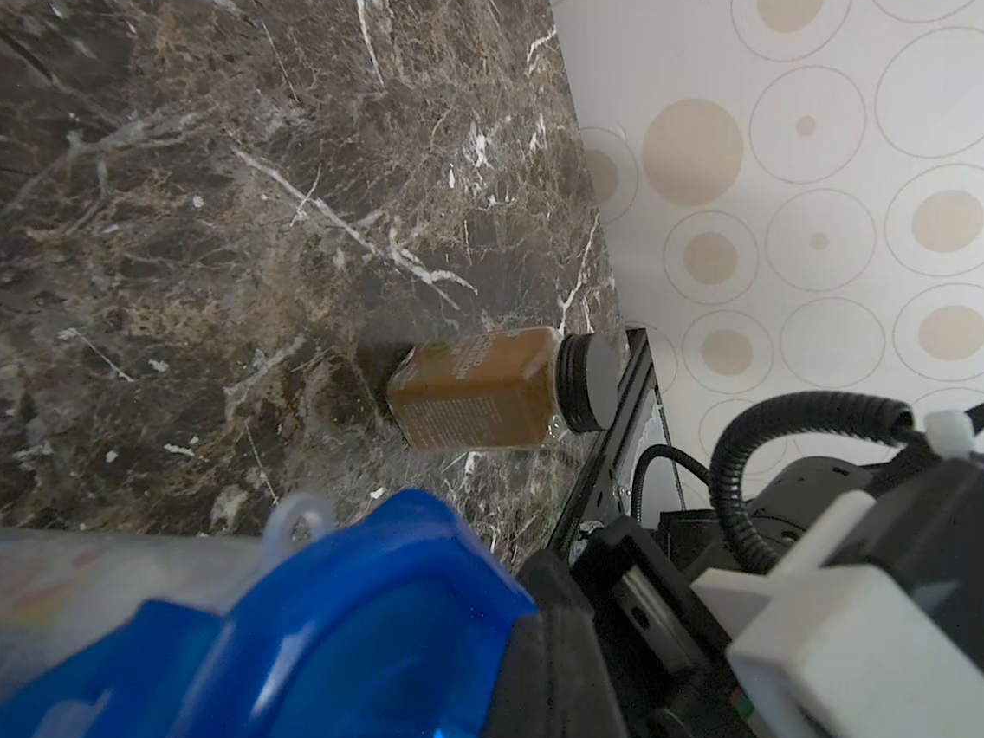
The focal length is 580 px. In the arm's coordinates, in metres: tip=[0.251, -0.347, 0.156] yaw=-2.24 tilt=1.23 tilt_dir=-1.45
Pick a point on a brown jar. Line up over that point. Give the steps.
Brown jar: pixel (486, 391)
Where the gripper would land: (545, 642)
Error right in the picture ≈ 0.130 m (measured in the arm's xy plane; from this camera angle, the point appears left of the landing spot)
Error up in the picture ≈ 0.061 m
Picture right, in the arm's axes = (cos(yaw), sin(yaw)) = (cos(-2.24), sin(-2.24)) = (-0.620, -0.784)
Picture up, in the arm's axes = (-sin(yaw), cos(yaw)) = (0.784, -0.620)
Move = error right × picture right + error up × picture up = 0.130 × (-0.620, -0.784) + 0.061 × (0.784, -0.620) = (-0.033, -0.140) m
Goal = tip + move = (0.251, -0.347) + (-0.033, -0.140) = (0.218, -0.487) m
Distance to move = √((-0.033)² + (-0.140)²) = 0.144 m
Lined up before moving (within 0.02 m)? 0.144 ≥ 0.02, so no
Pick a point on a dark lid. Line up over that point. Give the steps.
Dark lid: pixel (590, 369)
Where the gripper would land: (545, 642)
Error right in the picture ≈ 0.139 m
Error up in the picture ≈ 0.068 m
Picture right, in the arm's axes = (cos(yaw), sin(yaw)) = (cos(-2.24), sin(-2.24)) = (-0.620, -0.784)
Picture up, in the arm's axes = (-sin(yaw), cos(yaw)) = (0.784, -0.620)
Move = error right × picture right + error up × picture up = 0.139 × (-0.620, -0.784) + 0.068 × (0.784, -0.620) = (-0.033, -0.151) m
Goal = tip + move = (0.251, -0.347) + (-0.033, -0.151) = (0.218, -0.498) m
Distance to move = √((-0.033)² + (-0.151)²) = 0.155 m
Lined up before moving (within 0.02 m)? 0.155 ≥ 0.02, so no
